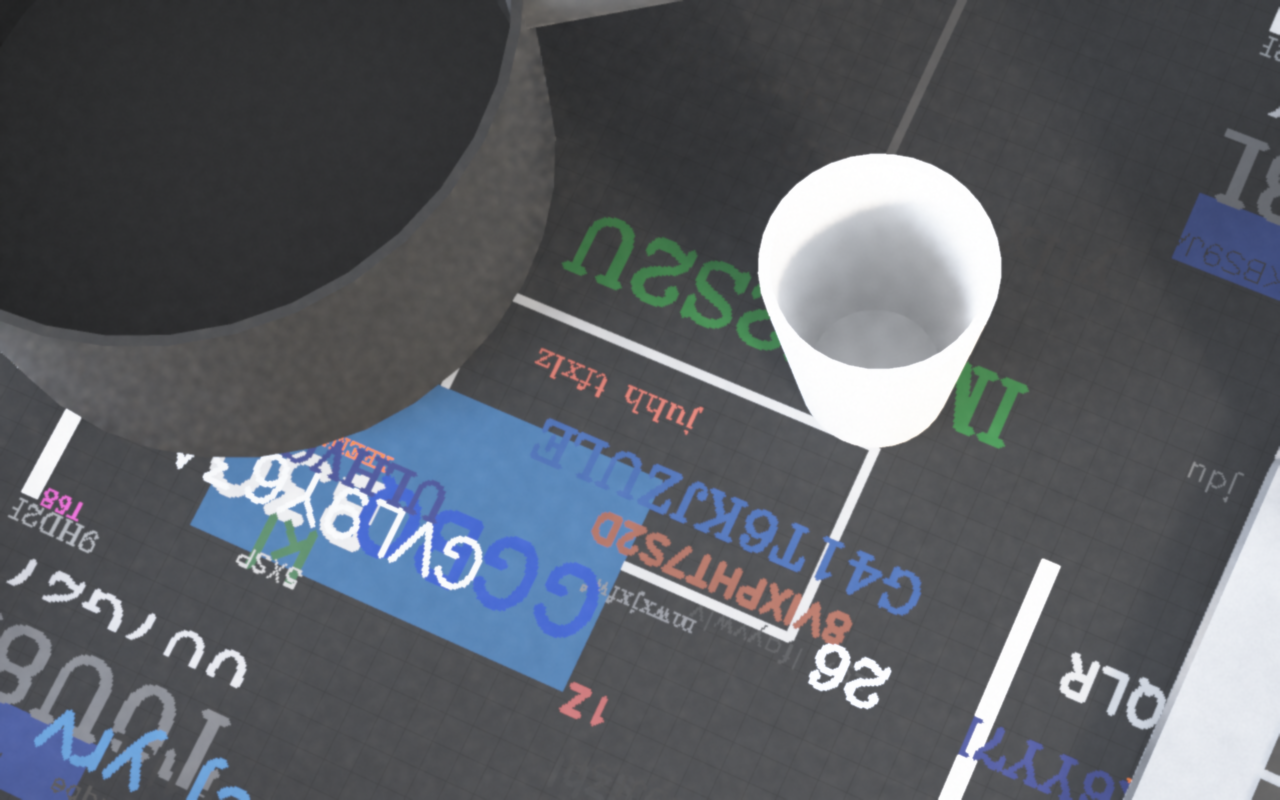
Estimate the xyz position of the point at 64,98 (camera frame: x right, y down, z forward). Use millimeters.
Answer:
(-185, -97, 842)

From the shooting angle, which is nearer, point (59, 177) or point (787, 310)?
point (787, 310)

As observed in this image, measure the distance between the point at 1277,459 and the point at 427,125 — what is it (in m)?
0.281

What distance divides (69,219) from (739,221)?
212mm

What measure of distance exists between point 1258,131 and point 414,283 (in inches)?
10.76

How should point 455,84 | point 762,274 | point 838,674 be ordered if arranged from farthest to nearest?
1. point 455,84
2. point 838,674
3. point 762,274

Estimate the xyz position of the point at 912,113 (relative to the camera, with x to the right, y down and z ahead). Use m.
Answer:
(0.086, -0.090, 0.823)

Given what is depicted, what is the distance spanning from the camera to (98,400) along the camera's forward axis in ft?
2.498

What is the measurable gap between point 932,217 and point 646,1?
0.100 m

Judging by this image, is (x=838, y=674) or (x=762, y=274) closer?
(x=762, y=274)

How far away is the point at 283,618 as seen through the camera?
31.04 inches

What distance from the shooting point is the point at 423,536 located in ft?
2.602

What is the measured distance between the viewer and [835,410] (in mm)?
752

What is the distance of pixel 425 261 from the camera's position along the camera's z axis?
0.721m

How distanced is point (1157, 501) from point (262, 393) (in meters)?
0.265

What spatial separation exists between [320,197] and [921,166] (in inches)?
8.20

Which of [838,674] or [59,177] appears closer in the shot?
[838,674]

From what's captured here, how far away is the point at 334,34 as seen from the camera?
84.2 cm

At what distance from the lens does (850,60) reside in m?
0.830

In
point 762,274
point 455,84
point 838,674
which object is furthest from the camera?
point 455,84

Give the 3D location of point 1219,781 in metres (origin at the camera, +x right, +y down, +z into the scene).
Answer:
(0.164, 0.108, 0.742)

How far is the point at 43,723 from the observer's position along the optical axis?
78.4 centimetres

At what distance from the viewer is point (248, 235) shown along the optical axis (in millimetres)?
823
